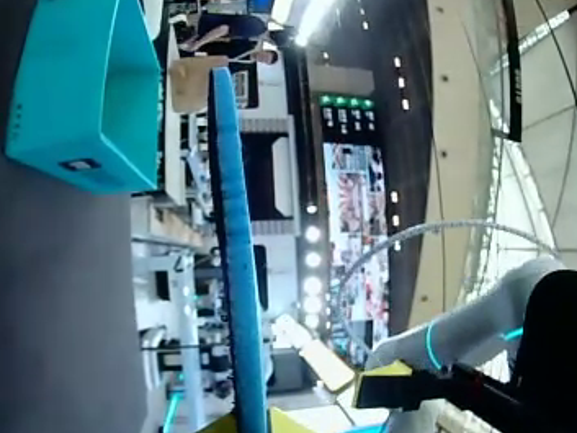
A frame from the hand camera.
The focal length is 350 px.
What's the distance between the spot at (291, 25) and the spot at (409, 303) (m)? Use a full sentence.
The spot at (291, 25) and the spot at (409, 303) sit about 6.22 meters from each other.
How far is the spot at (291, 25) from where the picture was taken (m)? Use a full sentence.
From the look of it, the spot at (291, 25) is 6.71 meters from the camera.
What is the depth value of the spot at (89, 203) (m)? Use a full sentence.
Measured from the camera, the spot at (89, 203) is 0.63 meters away.
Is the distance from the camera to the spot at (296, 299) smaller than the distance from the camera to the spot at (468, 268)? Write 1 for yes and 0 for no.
0
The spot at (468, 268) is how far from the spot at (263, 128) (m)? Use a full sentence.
The segment joining the spot at (263, 128) and the spot at (468, 268) has a length of 4.66 meters.
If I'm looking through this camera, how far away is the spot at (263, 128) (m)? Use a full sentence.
The distance from the camera to the spot at (263, 128) comes out to 6.85 meters.
